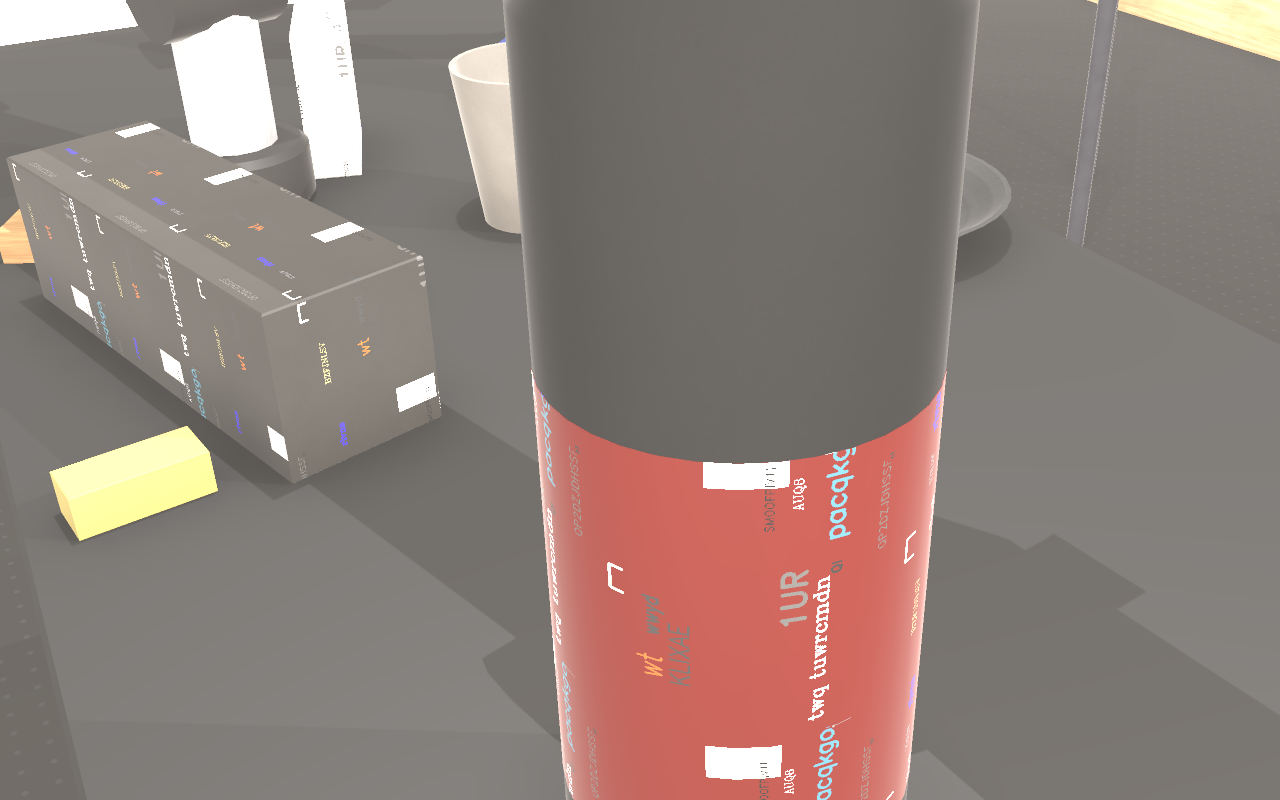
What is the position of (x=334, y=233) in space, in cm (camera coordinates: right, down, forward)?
(-12.4, -6.7, 56.6)

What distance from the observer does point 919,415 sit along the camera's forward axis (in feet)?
0.905

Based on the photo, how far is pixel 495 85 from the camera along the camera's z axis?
2.273 feet

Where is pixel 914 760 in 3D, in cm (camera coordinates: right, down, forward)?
(8.0, 10.5, 40.6)

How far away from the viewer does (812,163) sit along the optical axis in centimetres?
23.3

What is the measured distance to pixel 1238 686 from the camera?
0.429m

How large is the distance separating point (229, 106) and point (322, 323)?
27.6 centimetres

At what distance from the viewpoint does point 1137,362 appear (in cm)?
60.5

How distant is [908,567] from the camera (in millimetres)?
295

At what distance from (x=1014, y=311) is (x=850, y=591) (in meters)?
0.397

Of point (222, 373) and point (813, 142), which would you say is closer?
point (813, 142)

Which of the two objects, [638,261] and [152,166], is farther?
[152,166]

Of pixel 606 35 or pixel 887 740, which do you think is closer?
pixel 606 35

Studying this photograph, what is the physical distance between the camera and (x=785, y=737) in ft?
0.977

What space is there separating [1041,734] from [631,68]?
26.9 centimetres

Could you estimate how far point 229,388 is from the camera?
553mm

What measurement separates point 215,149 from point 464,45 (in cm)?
33.7
